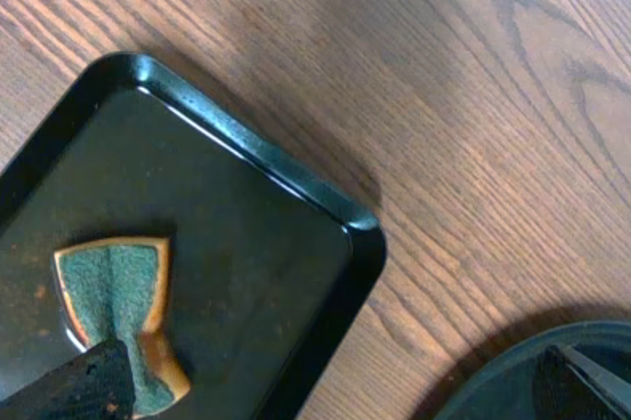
fingertips to the sponge at column 109, row 270 (m) = 0.195
